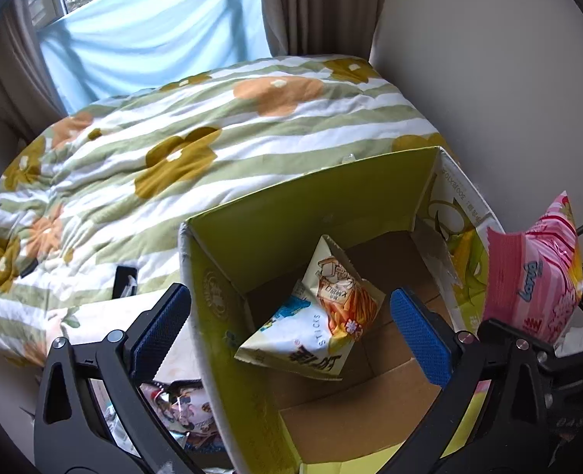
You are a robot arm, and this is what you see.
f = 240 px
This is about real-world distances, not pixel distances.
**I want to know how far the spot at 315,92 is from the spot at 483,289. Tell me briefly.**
Roughly 73.7 cm.

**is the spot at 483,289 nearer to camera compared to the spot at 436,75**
Yes.

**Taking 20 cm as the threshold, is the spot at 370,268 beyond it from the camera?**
Yes.

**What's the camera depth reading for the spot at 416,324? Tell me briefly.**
The depth is 8.3 cm.

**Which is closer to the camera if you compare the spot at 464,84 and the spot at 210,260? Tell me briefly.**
The spot at 210,260 is nearer the lens.

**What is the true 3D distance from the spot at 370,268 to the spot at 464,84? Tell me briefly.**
Close to 77.6 cm.

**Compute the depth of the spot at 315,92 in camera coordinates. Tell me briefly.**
Its depth is about 67.5 cm.

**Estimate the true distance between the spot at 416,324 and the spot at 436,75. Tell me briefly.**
About 97.7 cm.

